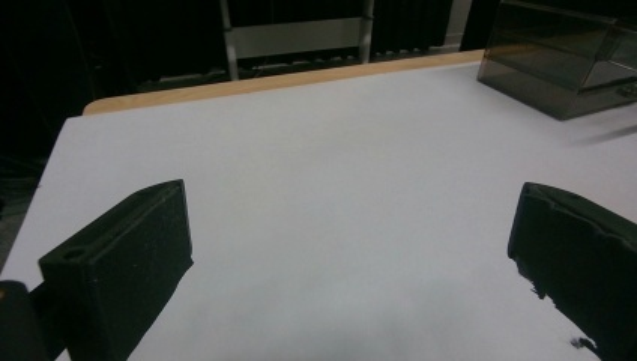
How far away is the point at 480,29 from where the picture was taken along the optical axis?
147.1 cm

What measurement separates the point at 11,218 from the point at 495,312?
1439 millimetres

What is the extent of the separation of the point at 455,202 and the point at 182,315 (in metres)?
0.212

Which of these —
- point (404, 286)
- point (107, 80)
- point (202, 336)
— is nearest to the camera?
point (202, 336)

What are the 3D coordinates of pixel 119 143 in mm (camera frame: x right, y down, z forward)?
(-203, -38, 331)

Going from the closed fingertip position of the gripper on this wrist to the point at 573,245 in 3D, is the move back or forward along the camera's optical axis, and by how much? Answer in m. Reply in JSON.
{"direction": "back", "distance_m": 0.042}

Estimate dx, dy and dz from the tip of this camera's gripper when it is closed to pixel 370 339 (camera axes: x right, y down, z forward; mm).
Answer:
(19, 79, 63)

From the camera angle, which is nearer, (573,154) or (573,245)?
(573,245)

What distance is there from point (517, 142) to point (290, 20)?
1.865 meters

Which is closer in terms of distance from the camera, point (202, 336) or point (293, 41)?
point (202, 336)

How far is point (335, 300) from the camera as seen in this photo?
19.5 cm

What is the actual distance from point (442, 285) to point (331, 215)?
91mm

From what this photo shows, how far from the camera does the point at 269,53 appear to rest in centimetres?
173.4

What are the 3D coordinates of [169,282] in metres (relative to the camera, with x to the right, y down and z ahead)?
(-0.037, 0.025, 0.079)

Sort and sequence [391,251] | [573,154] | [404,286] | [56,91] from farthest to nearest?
[56,91] > [573,154] > [391,251] > [404,286]

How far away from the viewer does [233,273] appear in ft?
0.688

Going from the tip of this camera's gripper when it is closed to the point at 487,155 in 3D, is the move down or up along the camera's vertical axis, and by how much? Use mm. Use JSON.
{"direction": "up", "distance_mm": 32}

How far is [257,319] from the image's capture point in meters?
0.185

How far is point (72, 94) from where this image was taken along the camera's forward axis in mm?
1159

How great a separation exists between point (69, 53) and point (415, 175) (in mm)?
1308

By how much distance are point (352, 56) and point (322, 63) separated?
9.14 inches

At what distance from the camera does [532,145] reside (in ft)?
1.083

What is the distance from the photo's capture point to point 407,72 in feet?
1.581

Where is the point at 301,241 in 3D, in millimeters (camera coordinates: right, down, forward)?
(-12, 43, 231)

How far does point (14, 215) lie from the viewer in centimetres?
109.3

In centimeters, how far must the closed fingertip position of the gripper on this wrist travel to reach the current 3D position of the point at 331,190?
16.0
